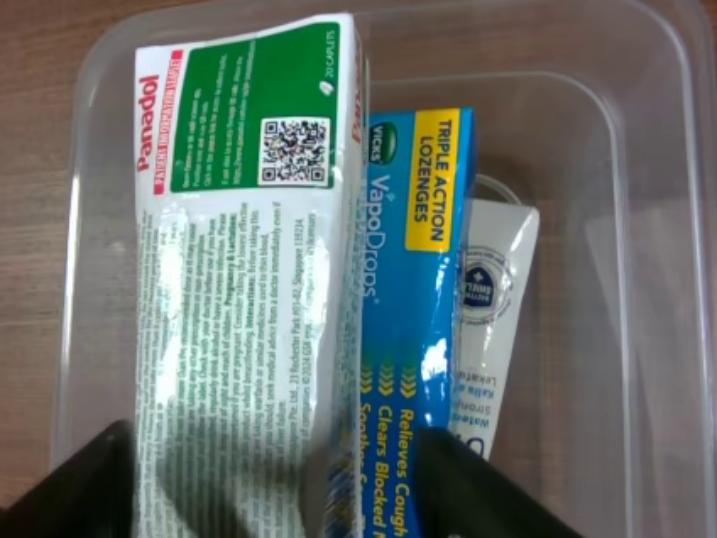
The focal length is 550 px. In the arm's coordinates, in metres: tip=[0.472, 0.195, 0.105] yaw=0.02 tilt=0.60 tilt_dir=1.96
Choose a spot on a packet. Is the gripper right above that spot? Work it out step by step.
Packet: at (251, 119)
Going straight down, the gripper lands at: (291, 444)
Gap right in the picture: about -0.009 m
Gap up in the picture: about 0.060 m
Picture right, in the arm's axes = (cos(yaw), sin(yaw)) = (cos(0.02), sin(0.02)) = (1.000, 0.020)
Picture up, in the arm's axes = (-sin(yaw), cos(yaw)) = (-0.020, 1.000)
Move = gap right * picture right + gap up * picture up = -0.009 * (1.000, 0.020) + 0.060 * (-0.020, 1.000) = (-0.010, 0.060) m
Target = tip + move = (0.472, 0.195) + (-0.010, 0.060) = (0.462, 0.255) m
Length of the move = sqrt((-0.010)^2 + 0.060^2) = 0.061 m
Lined up (within 0.02 m)? 0.061 >= 0.02, so no
